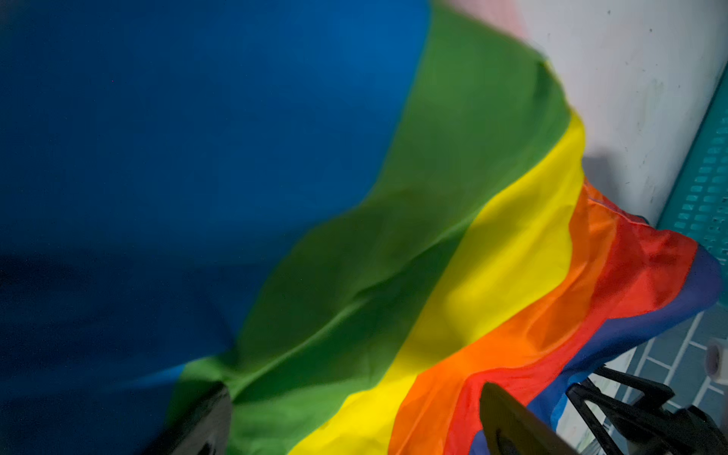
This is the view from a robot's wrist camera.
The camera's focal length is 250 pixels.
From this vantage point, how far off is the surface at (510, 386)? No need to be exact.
The depth is 8in.

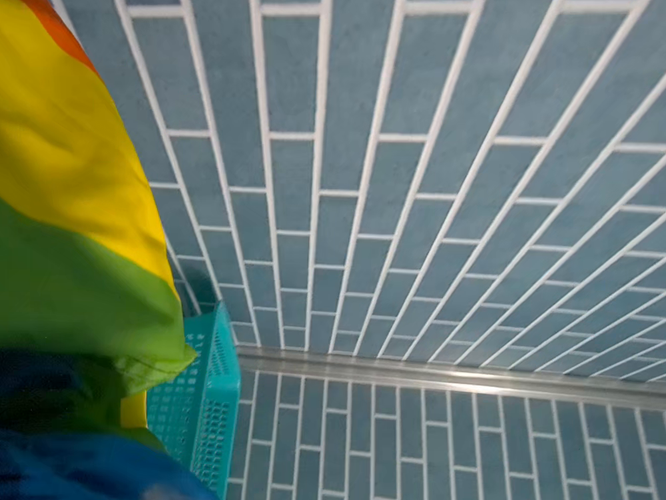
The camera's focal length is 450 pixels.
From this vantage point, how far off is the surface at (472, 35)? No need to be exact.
The depth is 12in.

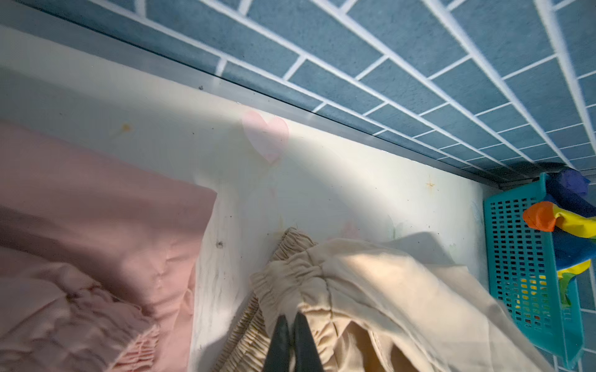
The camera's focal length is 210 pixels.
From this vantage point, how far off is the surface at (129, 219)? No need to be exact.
The depth is 5in.

